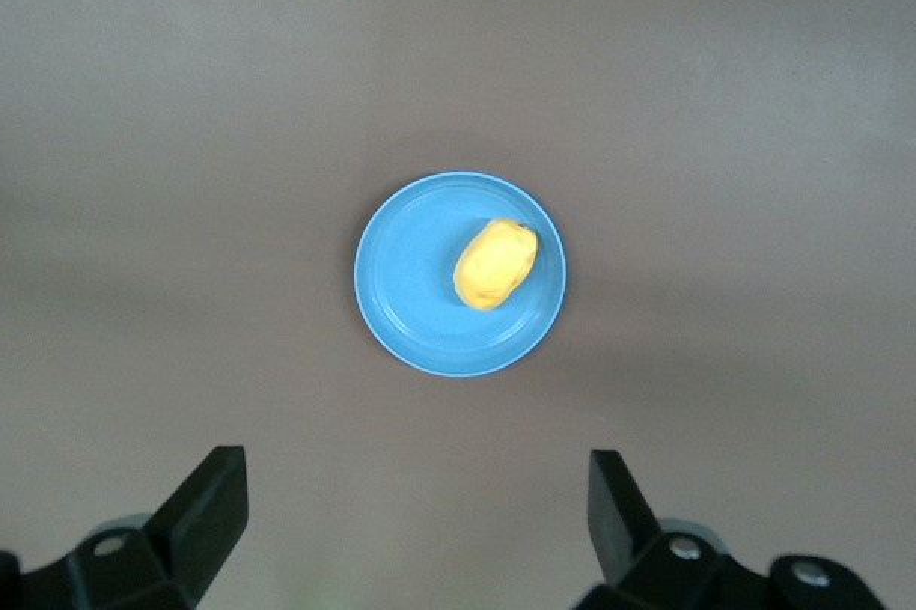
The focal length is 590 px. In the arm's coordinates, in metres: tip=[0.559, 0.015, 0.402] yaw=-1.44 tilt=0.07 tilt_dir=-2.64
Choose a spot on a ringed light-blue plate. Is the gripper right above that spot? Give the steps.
Ringed light-blue plate: at (416, 237)
Where the gripper would land: (434, 236)
Offset right in the picture ≈ -0.017 m
Offset up in the picture ≈ 0.000 m
Picture right, in the arm's axes = (cos(yaw), sin(yaw)) = (cos(-1.44), sin(-1.44)) = (0.130, -0.991)
Picture up, in the arm's axes = (-sin(yaw), cos(yaw)) = (0.991, 0.130)
Move = offset right × picture right + offset up × picture up = -0.017 × (0.130, -0.991) + 0.000 × (0.991, 0.130) = (-0.002, 0.017) m
Goal = tip + move = (0.559, 0.015) + (-0.002, 0.017) = (0.557, 0.032) m
Length of the move = √((-0.002)² + 0.017²) = 0.017 m
Lined up (within 0.02 m)? 0.017 < 0.02, so yes
